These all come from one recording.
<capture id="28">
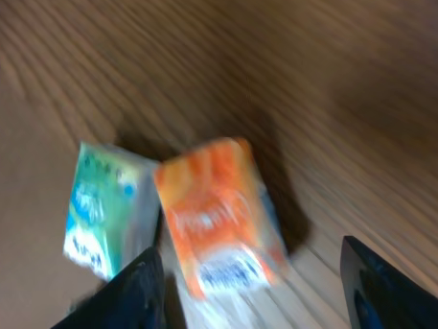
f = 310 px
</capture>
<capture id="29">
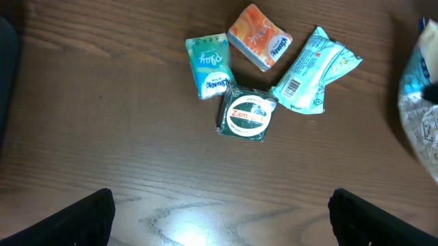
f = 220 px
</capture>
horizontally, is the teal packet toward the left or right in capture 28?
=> left
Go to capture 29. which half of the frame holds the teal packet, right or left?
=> right
